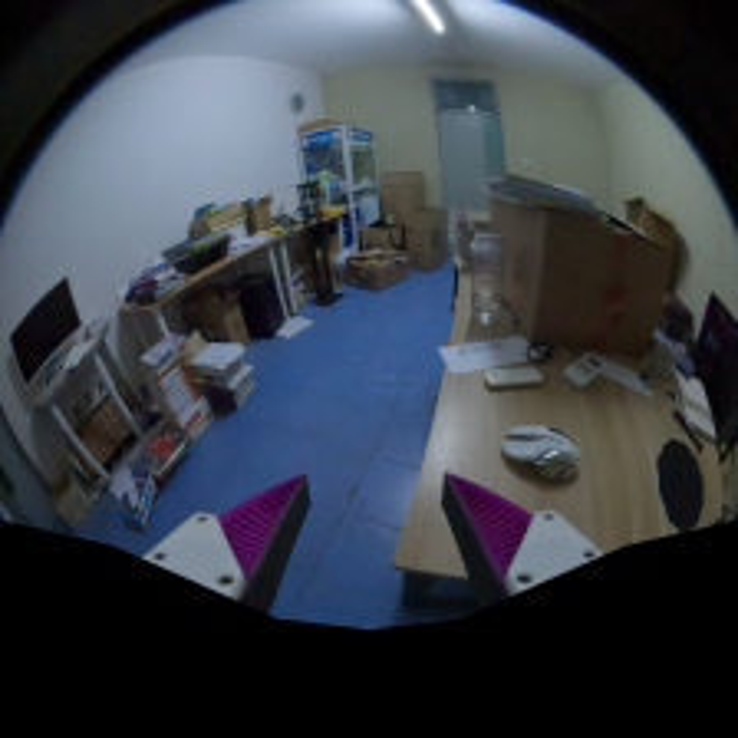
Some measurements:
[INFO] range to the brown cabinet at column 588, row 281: 44.8 centimeters
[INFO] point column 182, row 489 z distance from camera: 109.7 centimeters
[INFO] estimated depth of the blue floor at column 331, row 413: 147.2 centimeters
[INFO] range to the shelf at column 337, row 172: 281.9 centimeters
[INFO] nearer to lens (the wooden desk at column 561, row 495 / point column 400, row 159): the wooden desk at column 561, row 495
